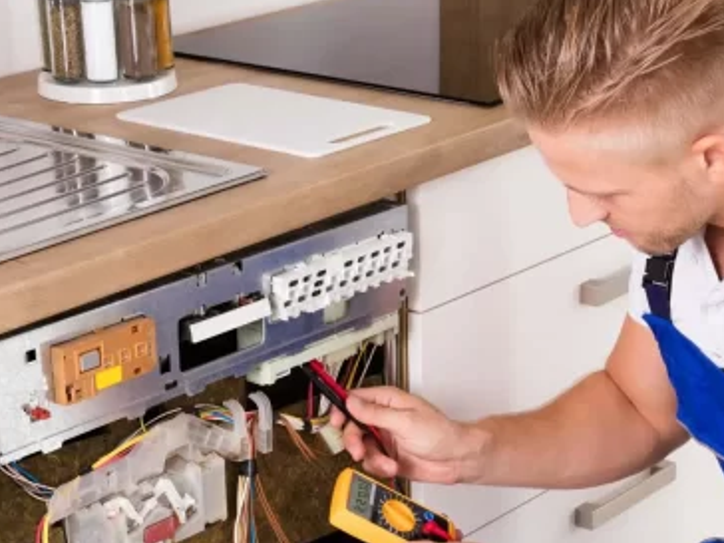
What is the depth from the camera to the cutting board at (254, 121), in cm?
201.2
